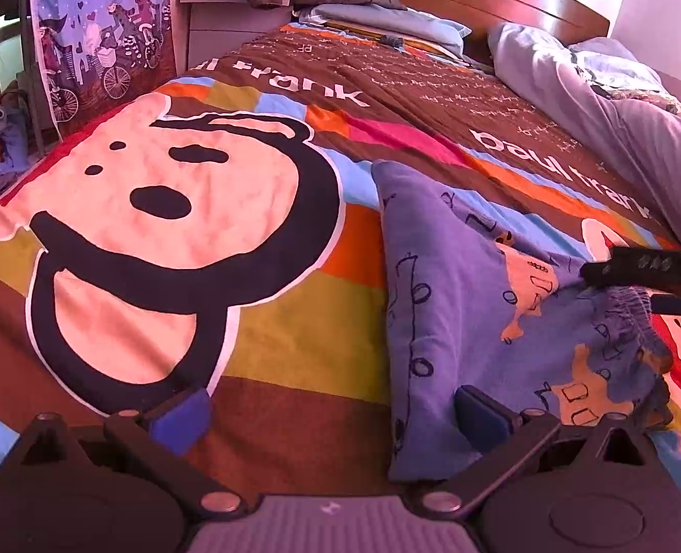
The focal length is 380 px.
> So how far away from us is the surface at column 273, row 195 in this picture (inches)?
9.9
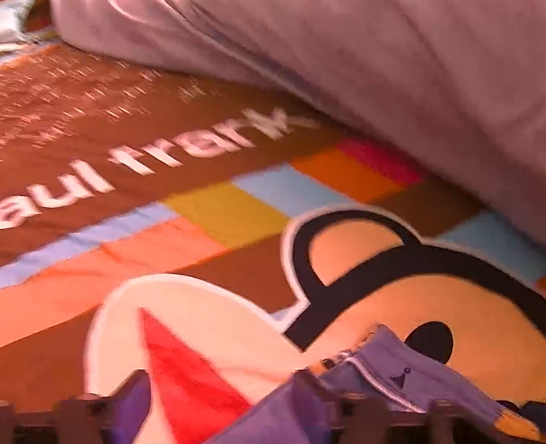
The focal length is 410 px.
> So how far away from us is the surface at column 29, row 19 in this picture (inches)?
42.2
